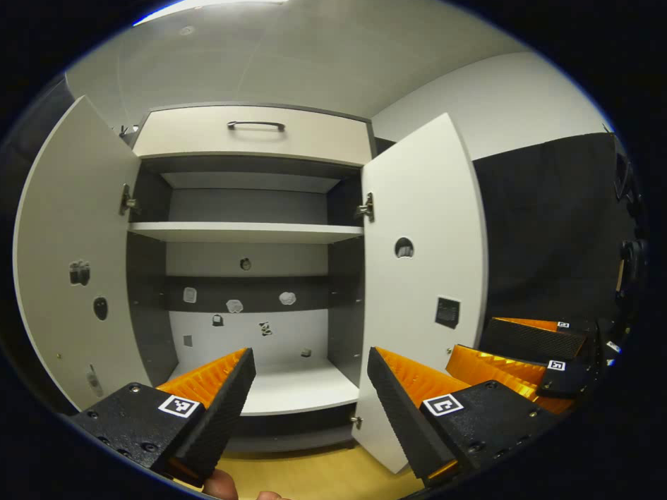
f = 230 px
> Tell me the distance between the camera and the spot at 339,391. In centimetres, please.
44.0
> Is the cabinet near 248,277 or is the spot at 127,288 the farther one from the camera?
cabinet near 248,277
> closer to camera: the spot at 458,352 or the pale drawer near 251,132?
spot at 458,352
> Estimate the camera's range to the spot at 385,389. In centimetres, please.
10.1
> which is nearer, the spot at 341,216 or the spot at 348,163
spot at 348,163
